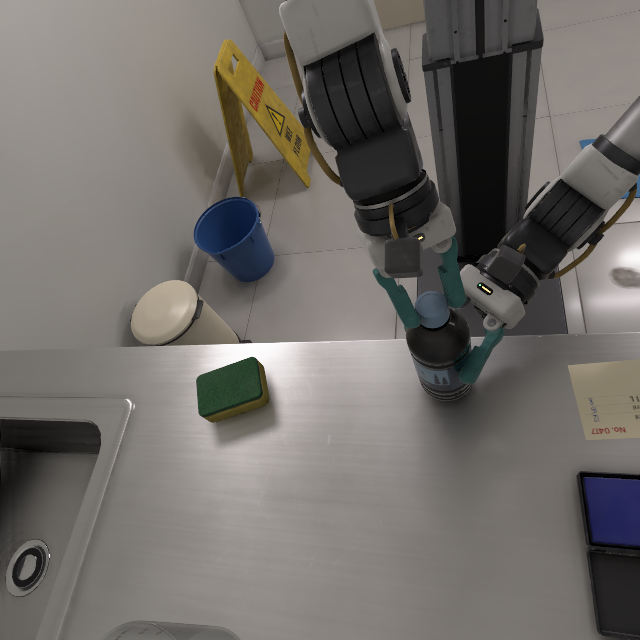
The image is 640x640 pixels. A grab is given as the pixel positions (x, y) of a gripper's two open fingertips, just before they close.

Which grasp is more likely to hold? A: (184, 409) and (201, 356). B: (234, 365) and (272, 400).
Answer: B

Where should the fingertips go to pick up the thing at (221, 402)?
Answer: [[246, 416], [262, 360]]

